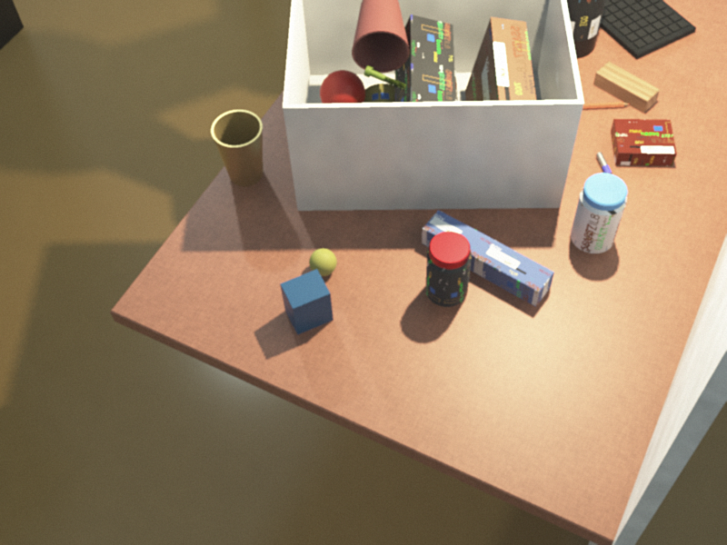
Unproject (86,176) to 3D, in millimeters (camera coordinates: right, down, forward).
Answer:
(-714, -248, 2380)

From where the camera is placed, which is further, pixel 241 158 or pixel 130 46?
pixel 130 46

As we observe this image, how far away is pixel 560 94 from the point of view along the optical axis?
1.36 m

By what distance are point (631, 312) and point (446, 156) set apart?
13.35 inches

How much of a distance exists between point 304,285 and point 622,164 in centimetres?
55.4

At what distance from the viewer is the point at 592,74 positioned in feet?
5.13

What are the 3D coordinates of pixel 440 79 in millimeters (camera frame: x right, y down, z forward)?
(112, -282, 1347)

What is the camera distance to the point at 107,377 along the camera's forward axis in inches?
80.31

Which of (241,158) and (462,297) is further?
(241,158)

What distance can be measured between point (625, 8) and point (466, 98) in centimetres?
36.5

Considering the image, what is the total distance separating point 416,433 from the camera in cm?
119.6

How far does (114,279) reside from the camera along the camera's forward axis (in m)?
2.19

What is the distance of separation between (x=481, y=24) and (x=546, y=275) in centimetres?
45.6

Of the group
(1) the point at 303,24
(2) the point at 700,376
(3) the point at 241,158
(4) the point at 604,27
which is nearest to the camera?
(2) the point at 700,376

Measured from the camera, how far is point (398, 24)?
4.427 ft

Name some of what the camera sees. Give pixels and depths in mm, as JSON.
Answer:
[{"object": "cup", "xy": [380, 44], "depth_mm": 1412}, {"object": "bolt", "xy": [383, 78], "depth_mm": 1346}]

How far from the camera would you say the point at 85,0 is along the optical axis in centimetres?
278.5

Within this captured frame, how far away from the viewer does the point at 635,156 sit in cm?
142.7
